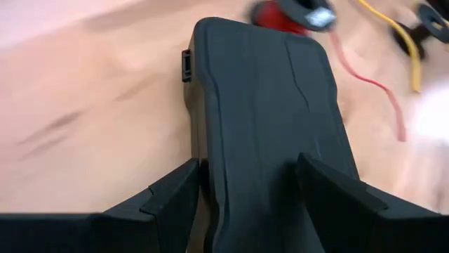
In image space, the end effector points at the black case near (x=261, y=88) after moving up.
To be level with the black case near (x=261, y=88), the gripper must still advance 0.7 inches.
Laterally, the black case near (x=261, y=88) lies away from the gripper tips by 0.3 inches to the right.
